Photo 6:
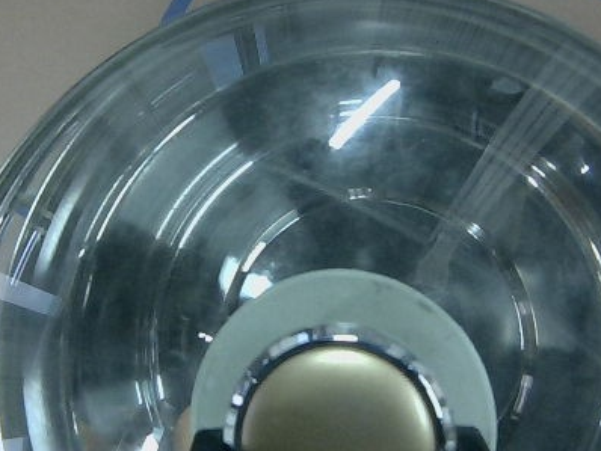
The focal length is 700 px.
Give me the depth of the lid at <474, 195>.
~0.264 m
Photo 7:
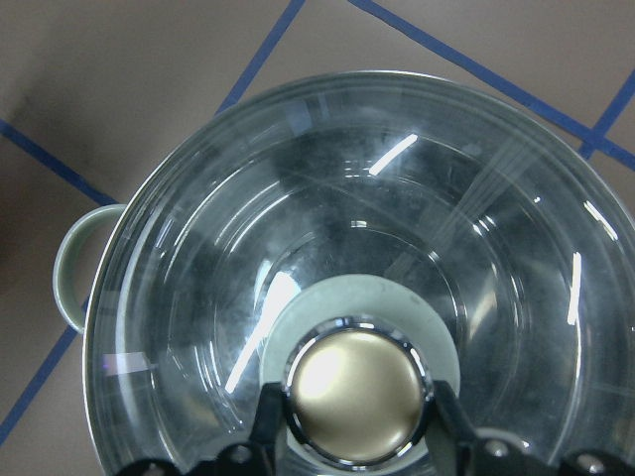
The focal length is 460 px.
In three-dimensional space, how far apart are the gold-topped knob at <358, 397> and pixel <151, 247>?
~0.125 m
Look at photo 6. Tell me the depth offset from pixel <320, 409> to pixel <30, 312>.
~0.081 m
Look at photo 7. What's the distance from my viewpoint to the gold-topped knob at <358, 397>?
~0.143 m
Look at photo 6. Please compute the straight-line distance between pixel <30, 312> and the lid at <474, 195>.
~0.163 m
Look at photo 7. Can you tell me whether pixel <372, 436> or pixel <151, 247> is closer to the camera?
pixel <372, 436>
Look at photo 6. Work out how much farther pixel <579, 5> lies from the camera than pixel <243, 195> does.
~0.071 m
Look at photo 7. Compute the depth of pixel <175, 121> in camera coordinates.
~0.357 m
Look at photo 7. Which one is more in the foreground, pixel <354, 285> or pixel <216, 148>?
pixel <354, 285>
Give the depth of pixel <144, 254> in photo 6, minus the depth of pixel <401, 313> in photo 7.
0.091 m
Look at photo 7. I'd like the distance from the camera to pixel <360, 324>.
~0.147 m
